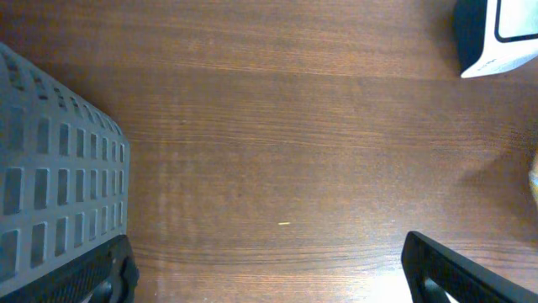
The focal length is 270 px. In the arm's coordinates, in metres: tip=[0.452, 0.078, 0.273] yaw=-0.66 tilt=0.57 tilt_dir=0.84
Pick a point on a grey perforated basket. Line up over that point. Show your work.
Grey perforated basket: at (64, 144)
Going straight down, the gripper lands at: (260, 199)
Error right in the picture ≈ -0.148 m
Error up in the picture ≈ 0.051 m
Picture right, in the arm's axes = (cos(yaw), sin(yaw)) = (cos(-0.66), sin(-0.66)) = (0.790, -0.613)
Picture up, in the arm's axes = (-sin(yaw), cos(yaw)) = (0.613, 0.790)
Move = error right × picture right + error up × picture up = -0.148 × (0.790, -0.613) + 0.051 × (0.613, 0.790) = (-0.086, 0.131) m
Target = tip + move = (0.452, 0.078) + (-0.086, 0.131) = (0.366, 0.209) m
Length of the move = √((-0.086)² + 0.131²) = 0.157 m
Lined up before moving (within 0.02 m)? 0.157 ≥ 0.02, so no
